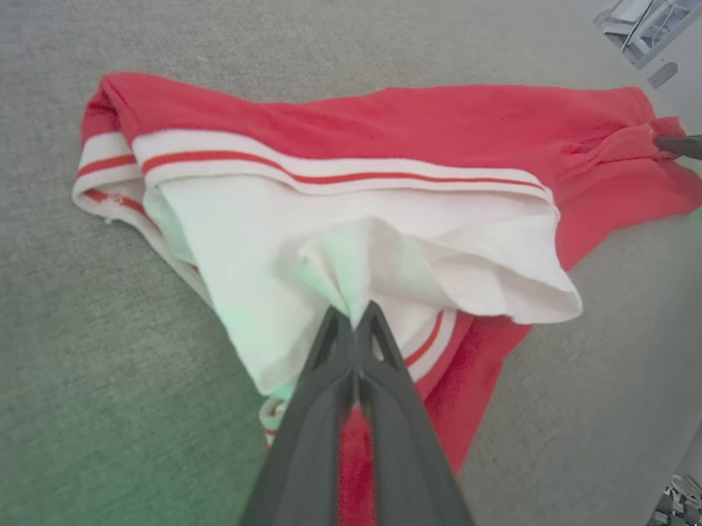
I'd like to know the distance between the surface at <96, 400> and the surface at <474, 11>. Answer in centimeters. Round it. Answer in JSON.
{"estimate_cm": 36}

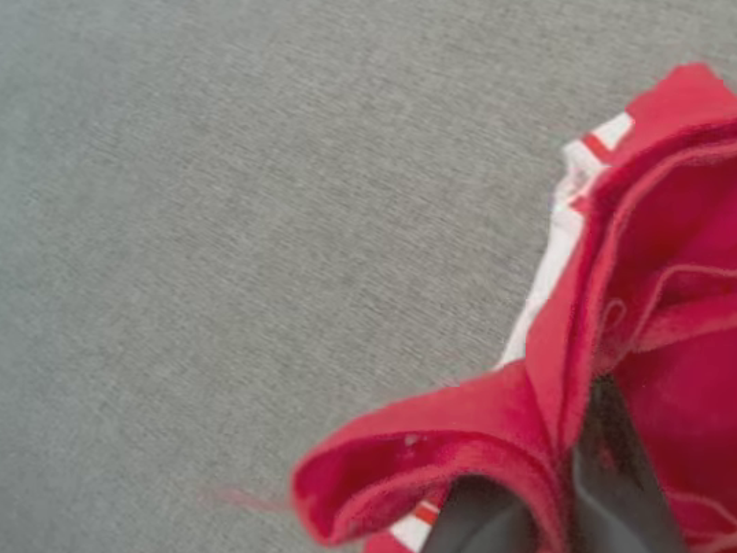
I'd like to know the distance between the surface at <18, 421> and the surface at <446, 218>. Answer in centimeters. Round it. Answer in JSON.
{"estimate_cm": 18}

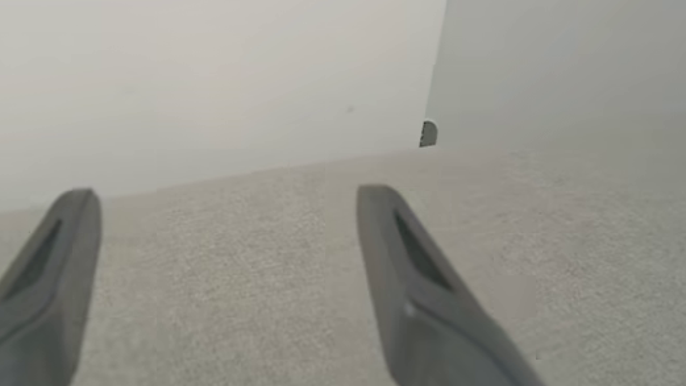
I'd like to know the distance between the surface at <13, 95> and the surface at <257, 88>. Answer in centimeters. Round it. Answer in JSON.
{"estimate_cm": 23}

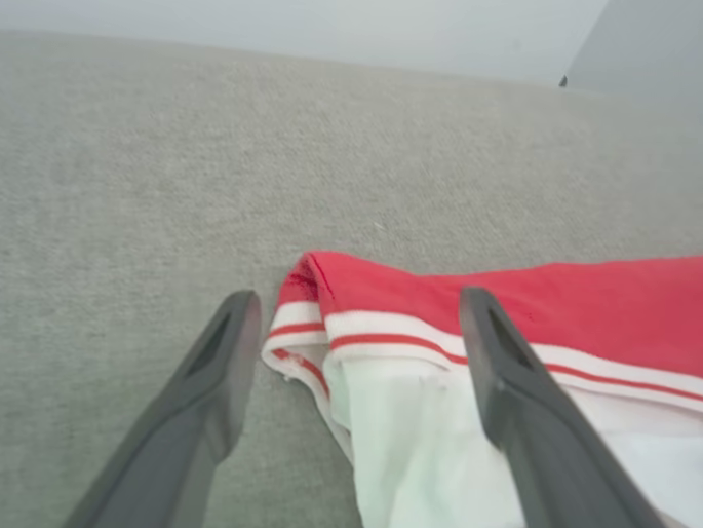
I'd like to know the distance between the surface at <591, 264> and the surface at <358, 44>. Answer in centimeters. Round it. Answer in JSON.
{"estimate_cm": 41}

